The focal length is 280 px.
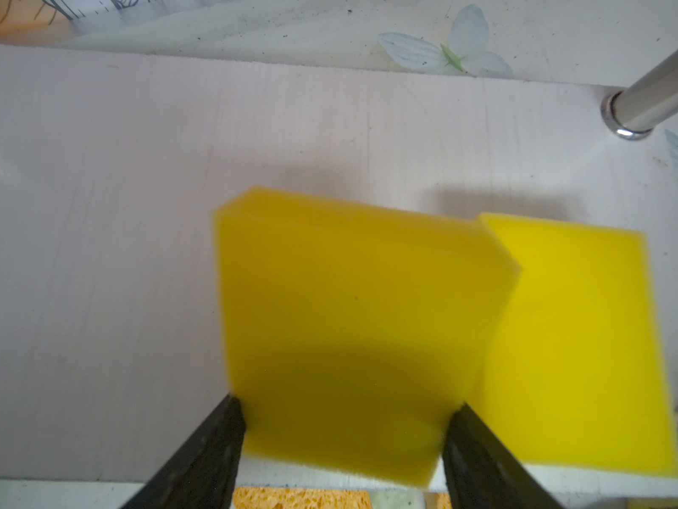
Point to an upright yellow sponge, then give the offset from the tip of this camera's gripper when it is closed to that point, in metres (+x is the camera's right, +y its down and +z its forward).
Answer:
[343,309], offset (0.000, -0.036, -0.026)

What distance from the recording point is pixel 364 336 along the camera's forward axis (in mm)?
73

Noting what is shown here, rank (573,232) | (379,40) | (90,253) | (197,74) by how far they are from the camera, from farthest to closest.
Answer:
(379,40) → (197,74) → (90,253) → (573,232)

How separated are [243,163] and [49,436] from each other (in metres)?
0.137

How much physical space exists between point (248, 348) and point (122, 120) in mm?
150

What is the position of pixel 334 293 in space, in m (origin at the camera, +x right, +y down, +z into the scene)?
(-0.001, 0.009, 0.068)

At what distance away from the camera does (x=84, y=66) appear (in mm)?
160

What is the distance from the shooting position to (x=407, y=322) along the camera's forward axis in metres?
0.070

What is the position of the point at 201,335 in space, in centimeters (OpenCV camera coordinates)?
(-6.2, 3.4, 13.1)

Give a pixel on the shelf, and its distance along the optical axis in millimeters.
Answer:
(78, 220), 141 millimeters

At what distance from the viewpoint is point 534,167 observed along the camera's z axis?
15.5cm

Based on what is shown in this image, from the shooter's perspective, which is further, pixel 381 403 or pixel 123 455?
pixel 123 455

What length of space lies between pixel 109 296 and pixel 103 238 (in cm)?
2.7

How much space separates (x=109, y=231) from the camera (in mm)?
140

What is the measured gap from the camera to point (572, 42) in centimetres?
25.5

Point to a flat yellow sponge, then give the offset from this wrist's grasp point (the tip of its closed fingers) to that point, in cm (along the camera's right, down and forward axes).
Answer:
(576,334), offset (8.9, -2.0, 1.2)

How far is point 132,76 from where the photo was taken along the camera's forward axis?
0.160 meters

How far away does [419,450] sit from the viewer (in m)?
0.088

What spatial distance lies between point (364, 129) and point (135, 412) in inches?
6.50

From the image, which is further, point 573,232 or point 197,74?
point 197,74
